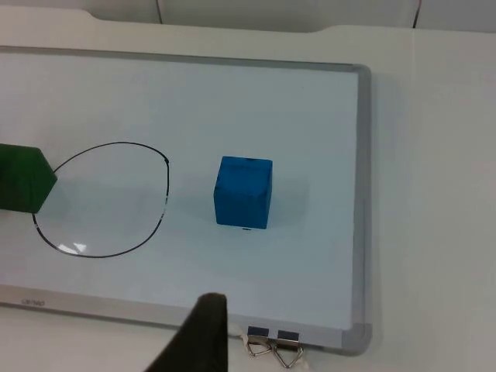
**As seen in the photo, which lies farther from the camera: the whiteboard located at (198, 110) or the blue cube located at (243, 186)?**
The whiteboard

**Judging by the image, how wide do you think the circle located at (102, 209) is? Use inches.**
5.1 in

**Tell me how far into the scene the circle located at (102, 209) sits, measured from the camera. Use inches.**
19.5 in

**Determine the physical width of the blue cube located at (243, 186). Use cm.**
5.3 cm

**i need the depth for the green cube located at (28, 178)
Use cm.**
47.2 cm

